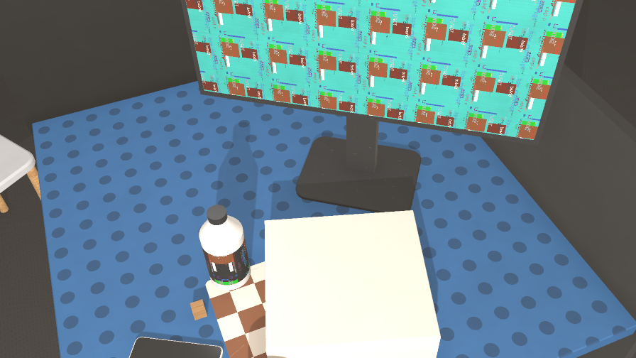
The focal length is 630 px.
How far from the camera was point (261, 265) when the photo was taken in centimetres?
108.9

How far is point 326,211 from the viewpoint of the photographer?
45.95 inches

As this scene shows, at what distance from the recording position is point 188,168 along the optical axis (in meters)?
1.253

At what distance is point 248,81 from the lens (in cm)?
111.8

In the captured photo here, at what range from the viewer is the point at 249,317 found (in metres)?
1.020

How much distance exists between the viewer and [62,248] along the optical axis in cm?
112.7

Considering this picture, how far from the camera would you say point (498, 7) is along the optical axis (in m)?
0.895

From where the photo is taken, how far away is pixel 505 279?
1054 millimetres

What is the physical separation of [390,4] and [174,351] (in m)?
0.617

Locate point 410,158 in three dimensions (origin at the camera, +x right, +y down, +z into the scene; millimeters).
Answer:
(181, -41, 1240)

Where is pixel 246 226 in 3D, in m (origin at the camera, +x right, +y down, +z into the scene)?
(-0.129, 0.087, 1.148)

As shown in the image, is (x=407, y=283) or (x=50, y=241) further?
(x=50, y=241)

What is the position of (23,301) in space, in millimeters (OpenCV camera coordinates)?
(-928, 386, 2000)

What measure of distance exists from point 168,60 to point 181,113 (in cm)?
12.1

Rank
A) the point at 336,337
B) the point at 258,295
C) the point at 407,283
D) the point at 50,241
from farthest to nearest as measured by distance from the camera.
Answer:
the point at 50,241
the point at 258,295
the point at 407,283
the point at 336,337

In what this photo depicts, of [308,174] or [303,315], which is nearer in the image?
[303,315]

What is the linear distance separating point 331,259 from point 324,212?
0.584 feet

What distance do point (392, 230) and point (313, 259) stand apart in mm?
141

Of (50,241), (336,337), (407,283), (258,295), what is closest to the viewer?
(336,337)

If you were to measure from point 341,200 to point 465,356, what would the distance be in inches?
14.14

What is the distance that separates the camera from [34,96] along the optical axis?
131.7cm

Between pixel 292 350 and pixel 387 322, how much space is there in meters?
0.144

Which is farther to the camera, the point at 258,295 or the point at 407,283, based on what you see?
the point at 258,295
